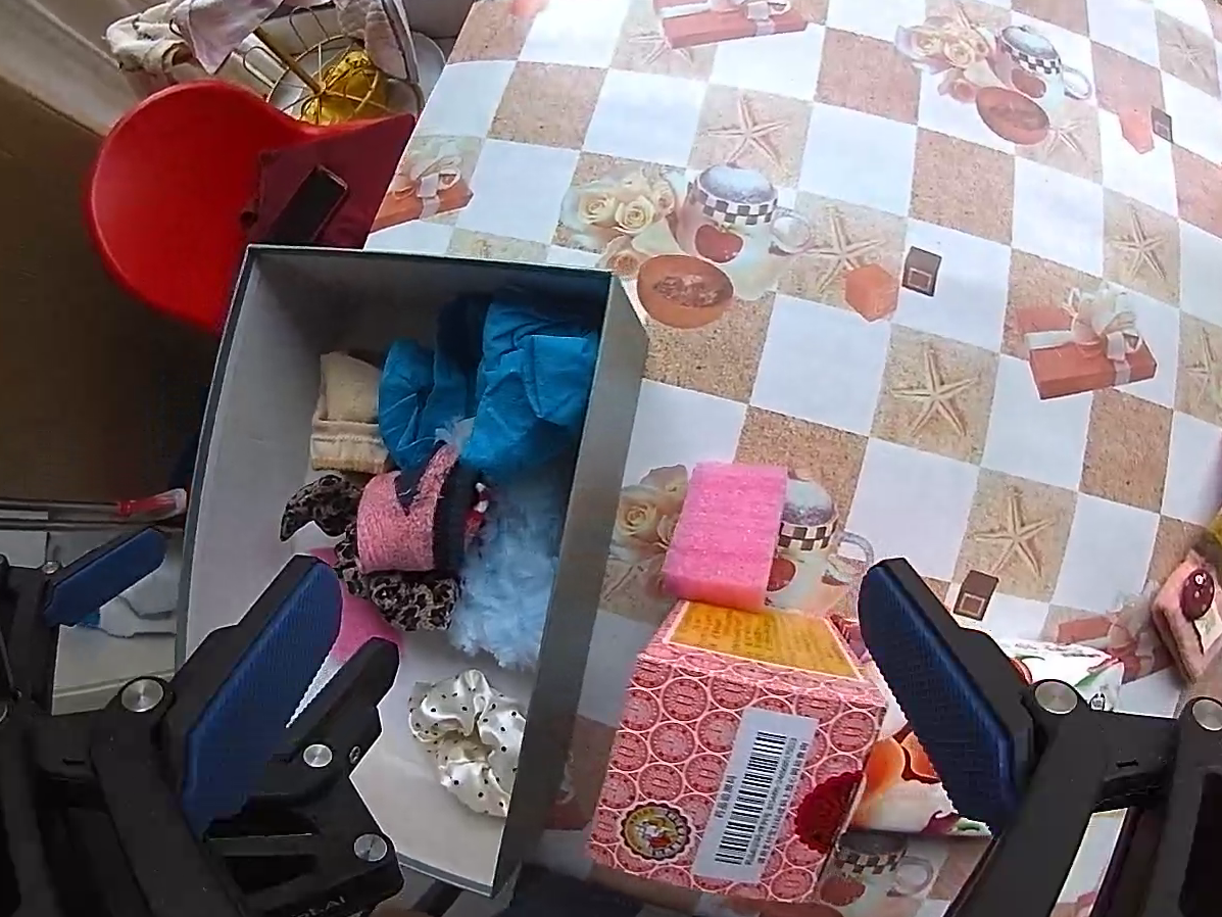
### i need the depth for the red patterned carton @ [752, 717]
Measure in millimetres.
Approximately 158 mm

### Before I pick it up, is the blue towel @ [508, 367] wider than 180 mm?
No

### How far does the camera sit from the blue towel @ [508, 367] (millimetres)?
Approximately 260 mm

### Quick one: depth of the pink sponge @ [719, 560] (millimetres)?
Approximately 262 mm

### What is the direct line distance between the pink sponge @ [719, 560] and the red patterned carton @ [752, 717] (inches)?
Approximately 4.2 in

